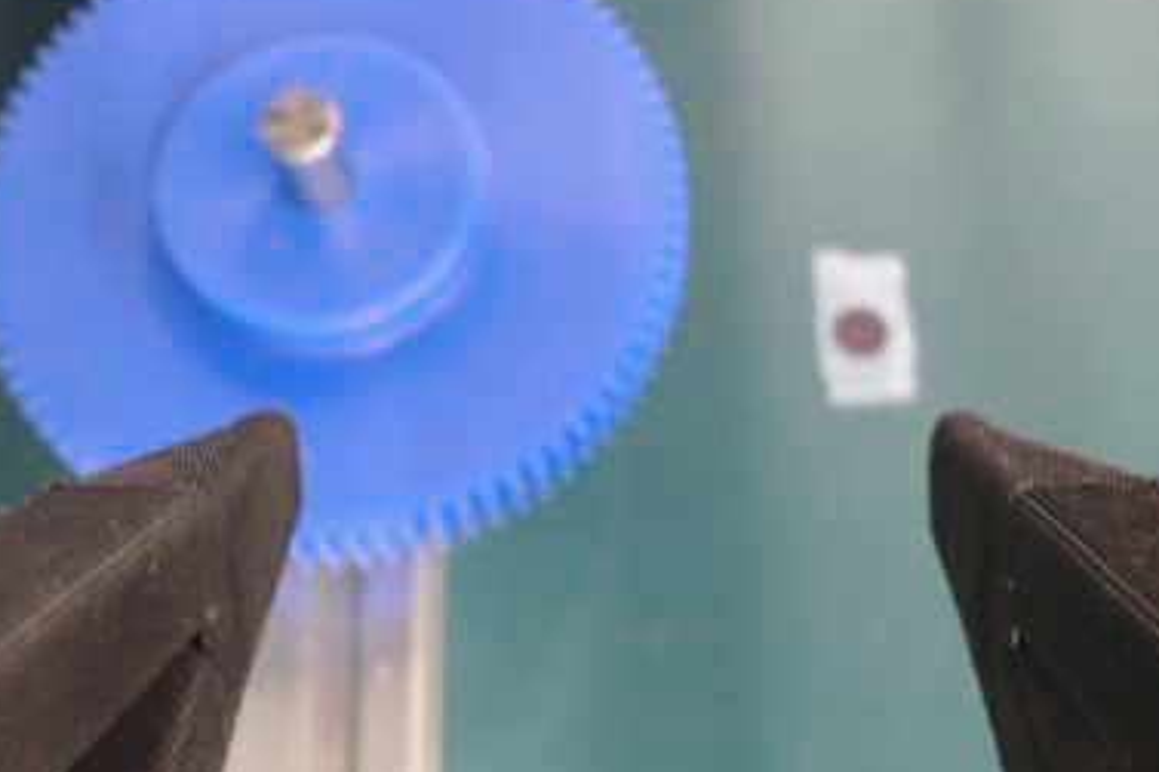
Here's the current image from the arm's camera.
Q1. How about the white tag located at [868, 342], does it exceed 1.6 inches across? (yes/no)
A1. No

